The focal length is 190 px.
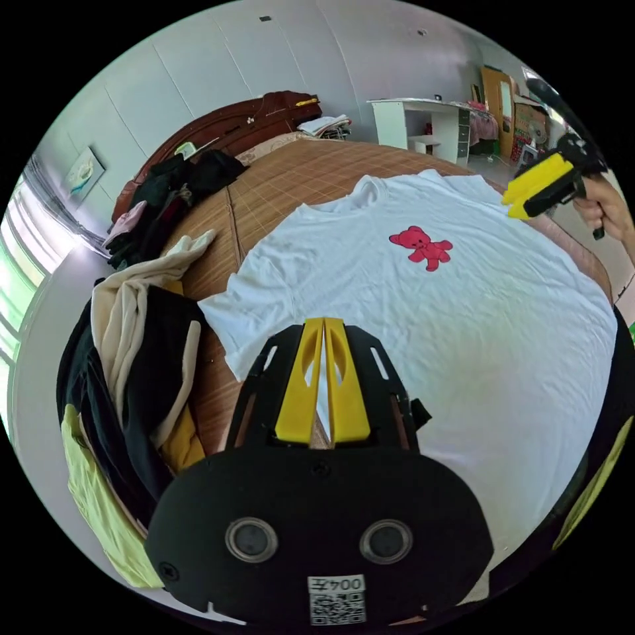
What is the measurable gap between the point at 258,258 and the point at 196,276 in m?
0.230

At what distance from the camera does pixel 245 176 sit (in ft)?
2.856

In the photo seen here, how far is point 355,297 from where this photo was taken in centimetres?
27.2

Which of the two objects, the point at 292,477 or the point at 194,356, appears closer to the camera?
the point at 292,477

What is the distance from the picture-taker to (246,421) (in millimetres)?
63

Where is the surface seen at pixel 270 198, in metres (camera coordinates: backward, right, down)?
(-0.546, -0.170, -0.430)

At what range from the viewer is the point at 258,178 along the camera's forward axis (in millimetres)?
741

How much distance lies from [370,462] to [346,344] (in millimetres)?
61

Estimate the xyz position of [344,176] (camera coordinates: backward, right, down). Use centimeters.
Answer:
(-49.0, 7.9, -47.3)

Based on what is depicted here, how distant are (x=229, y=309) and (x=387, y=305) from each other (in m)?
0.265

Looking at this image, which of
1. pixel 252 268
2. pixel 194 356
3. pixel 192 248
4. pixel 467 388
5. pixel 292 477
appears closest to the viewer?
pixel 292 477

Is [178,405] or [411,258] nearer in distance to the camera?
[178,405]

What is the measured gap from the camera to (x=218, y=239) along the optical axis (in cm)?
50.0

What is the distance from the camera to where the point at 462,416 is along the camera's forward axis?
15.7 centimetres

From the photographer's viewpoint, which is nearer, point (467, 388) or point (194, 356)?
point (467, 388)

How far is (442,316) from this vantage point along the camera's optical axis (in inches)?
8.74

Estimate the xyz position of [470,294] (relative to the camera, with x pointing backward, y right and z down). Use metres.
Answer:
(-0.221, 0.223, -0.044)

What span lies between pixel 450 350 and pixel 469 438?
108mm

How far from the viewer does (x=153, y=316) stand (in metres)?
0.280

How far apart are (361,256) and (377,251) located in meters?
0.031

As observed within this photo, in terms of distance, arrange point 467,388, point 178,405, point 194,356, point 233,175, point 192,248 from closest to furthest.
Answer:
point 467,388, point 178,405, point 194,356, point 192,248, point 233,175

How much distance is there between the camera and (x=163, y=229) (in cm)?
72.0

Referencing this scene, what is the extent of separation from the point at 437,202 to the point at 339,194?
0.253m
